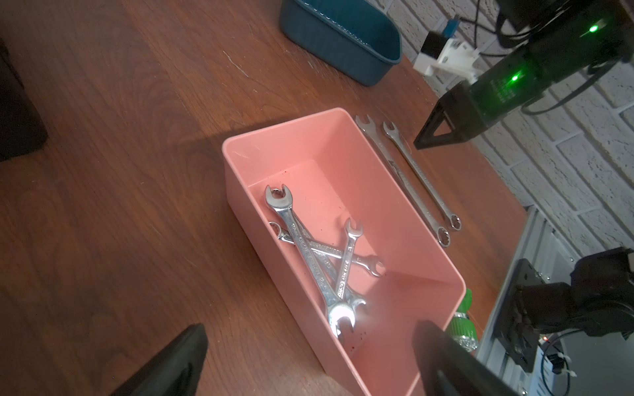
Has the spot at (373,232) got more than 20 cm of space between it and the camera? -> yes
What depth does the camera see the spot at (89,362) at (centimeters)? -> 16.1 cm
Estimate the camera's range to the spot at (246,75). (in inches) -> 13.1 in
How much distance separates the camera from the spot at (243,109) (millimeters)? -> 307 mm
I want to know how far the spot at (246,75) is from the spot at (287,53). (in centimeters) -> 10.7 cm
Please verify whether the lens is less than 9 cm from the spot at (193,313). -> no
